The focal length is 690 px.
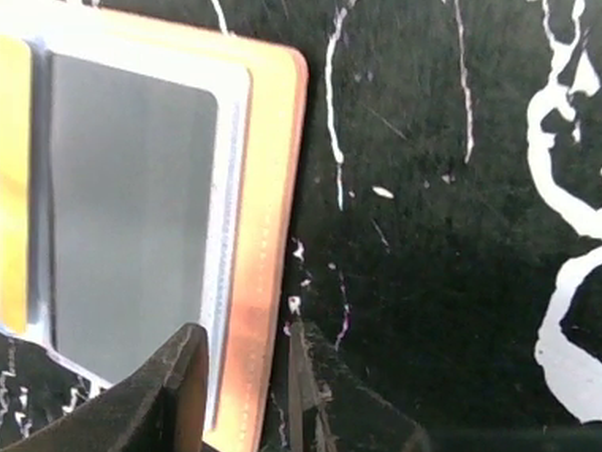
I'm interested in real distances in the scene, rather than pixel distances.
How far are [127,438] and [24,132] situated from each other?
0.122 m

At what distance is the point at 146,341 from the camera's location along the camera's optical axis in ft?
0.578

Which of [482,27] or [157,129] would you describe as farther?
[157,129]

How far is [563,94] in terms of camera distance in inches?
4.75

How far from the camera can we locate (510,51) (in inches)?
4.86

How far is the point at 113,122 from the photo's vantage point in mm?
165

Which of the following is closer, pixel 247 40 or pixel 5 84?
pixel 247 40

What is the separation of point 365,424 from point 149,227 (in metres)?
0.095

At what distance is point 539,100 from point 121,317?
11.5 cm

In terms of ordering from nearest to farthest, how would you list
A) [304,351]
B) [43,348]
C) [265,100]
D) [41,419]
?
[304,351], [265,100], [43,348], [41,419]

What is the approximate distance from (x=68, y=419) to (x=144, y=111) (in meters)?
0.087

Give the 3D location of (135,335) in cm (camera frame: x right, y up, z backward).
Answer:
(-4.3, -2.9, -17.8)

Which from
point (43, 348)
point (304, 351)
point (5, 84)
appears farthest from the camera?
point (43, 348)

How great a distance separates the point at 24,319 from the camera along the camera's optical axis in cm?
20.0

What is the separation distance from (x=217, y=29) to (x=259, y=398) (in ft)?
0.287

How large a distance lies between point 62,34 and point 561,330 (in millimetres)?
133

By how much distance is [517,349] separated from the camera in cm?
13.6

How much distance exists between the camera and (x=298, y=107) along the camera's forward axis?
5.69 inches

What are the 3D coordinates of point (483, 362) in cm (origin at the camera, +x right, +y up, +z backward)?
(3.7, -2.8, -14.0)

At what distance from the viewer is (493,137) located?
0.128 meters

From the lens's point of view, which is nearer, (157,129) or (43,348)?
(157,129)

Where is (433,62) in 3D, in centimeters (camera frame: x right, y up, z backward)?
(2.5, 3.0, -13.1)

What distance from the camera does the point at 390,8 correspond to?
133 millimetres
